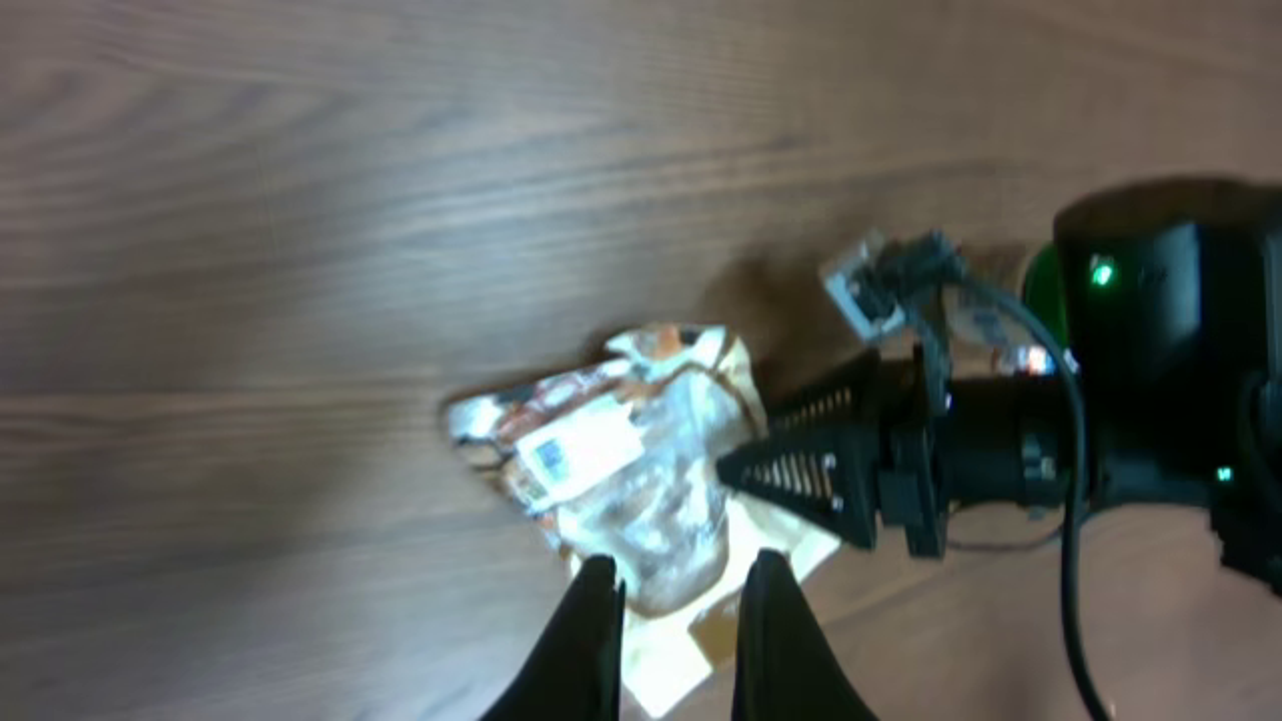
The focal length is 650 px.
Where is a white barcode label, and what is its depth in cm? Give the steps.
Location: (585, 443)
Opposite edges: (534, 474), (632, 424)
Span in the image = √((632 - 534)² + (474 - 424)²) = 110 px
True span ≈ 5.0 cm
Distance = focal length · true span / span in the image = 650 · 5.0 / 110 = 29.5 cm
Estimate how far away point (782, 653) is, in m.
0.070
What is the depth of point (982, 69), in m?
0.417
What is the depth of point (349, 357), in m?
0.289
